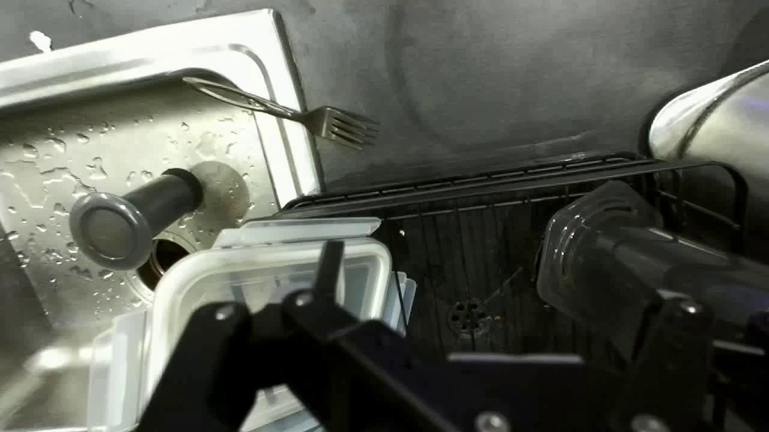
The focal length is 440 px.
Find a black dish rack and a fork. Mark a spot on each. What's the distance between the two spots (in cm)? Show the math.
Black dish rack: pixel (456, 188), depth ≈ 31.7 cm
Fork: pixel (259, 107), depth ≈ 37.0 cm
Difference across the image ≈ 17.3 cm
Depth difference = 37.0 − 31.7 = 5.3 cm
Straight-line distance = √(difference across the image² + depth difference²) = √(17.3² + 5.3²) = 18.1 cm
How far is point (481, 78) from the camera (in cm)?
34.6
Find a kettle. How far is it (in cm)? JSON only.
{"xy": [715, 120], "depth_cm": 31.1}
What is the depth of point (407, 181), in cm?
38.2
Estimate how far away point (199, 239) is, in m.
0.58
